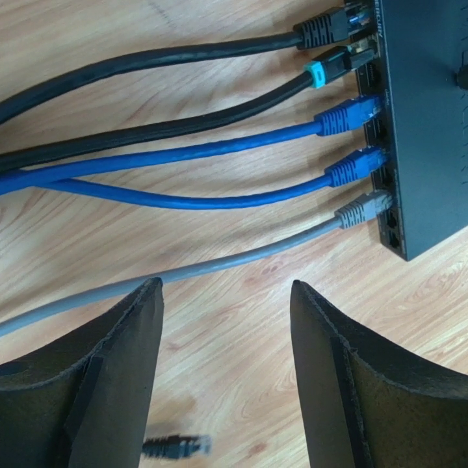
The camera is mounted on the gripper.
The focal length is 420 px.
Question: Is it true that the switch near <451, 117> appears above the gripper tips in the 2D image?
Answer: yes

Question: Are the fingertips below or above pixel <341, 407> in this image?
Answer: above

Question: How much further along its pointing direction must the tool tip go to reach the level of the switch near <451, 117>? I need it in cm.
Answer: 11.3

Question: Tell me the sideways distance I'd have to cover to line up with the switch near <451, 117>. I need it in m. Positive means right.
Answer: 0.119

